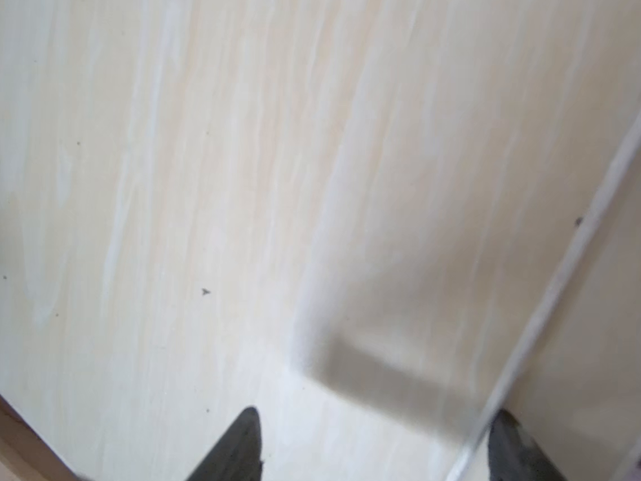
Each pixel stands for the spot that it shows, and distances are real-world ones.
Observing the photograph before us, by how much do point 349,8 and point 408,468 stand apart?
0.371ft

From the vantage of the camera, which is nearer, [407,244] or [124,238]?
[407,244]

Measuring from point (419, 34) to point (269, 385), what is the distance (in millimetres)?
104

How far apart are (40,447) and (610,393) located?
0.247 m

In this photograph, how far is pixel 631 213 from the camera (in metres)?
0.068

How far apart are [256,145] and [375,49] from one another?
0.139 feet

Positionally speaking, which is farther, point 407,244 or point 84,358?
point 84,358

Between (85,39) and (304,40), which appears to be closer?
(304,40)

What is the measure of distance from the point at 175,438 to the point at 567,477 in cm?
13.1

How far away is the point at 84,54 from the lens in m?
0.142

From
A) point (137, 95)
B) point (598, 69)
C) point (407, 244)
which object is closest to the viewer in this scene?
point (598, 69)

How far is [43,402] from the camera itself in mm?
200

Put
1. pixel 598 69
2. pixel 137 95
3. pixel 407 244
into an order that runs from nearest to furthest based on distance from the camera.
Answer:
pixel 598 69, pixel 407 244, pixel 137 95

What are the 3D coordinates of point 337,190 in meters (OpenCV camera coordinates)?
(0.005, -0.012, 0.099)

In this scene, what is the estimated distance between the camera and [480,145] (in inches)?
3.12

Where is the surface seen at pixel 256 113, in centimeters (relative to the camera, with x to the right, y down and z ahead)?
(-1.7, -3.4, 10.7)

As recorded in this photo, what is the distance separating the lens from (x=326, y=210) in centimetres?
10.2

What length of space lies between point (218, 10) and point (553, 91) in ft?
0.297

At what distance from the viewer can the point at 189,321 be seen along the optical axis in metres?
0.141

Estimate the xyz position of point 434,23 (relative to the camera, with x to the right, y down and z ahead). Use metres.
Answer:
(0.025, -0.045, 0.078)

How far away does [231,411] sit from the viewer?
0.138 meters

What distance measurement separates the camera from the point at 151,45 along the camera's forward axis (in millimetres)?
125

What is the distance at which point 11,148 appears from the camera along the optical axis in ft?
0.577
